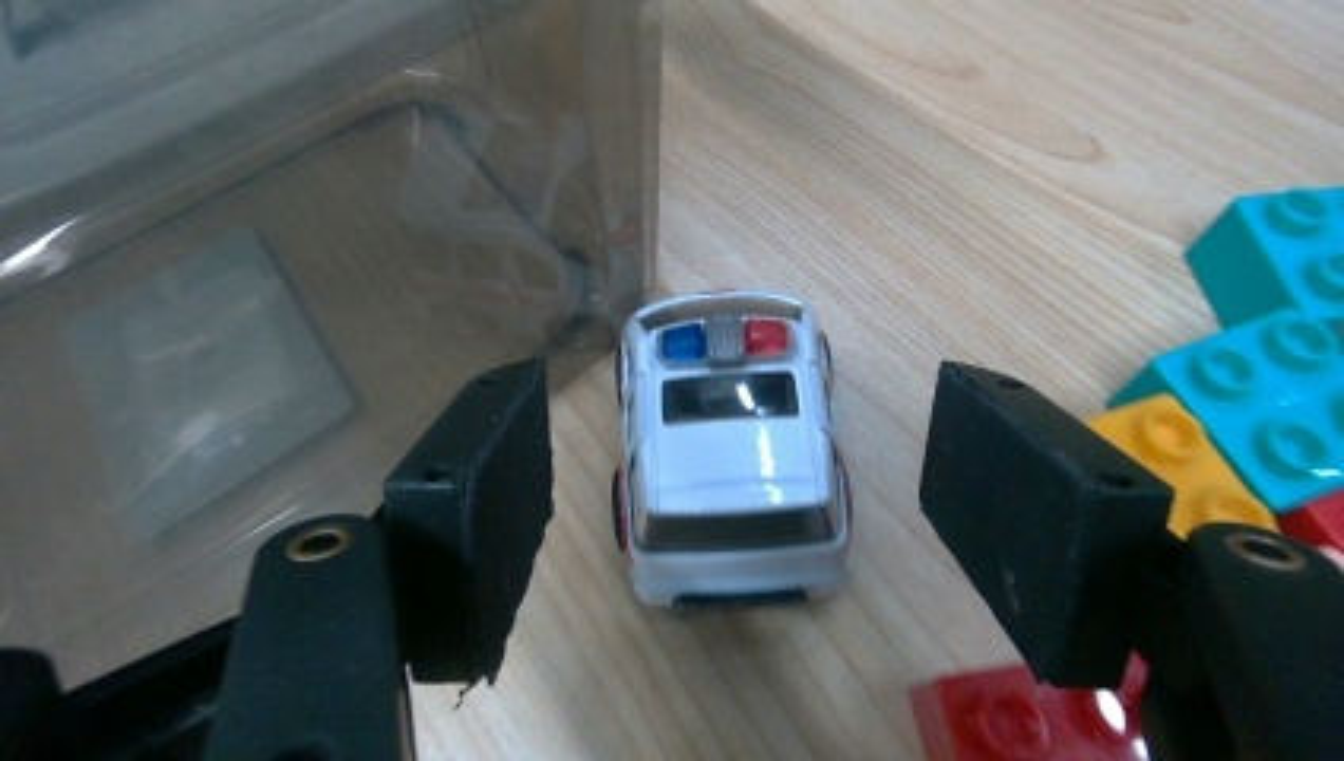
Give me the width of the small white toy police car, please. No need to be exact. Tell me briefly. 0.03 meters or so.
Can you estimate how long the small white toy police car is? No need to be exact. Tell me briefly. I make the small white toy police car about 0.05 meters.
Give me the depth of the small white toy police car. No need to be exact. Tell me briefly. Depth: 0.09 meters.
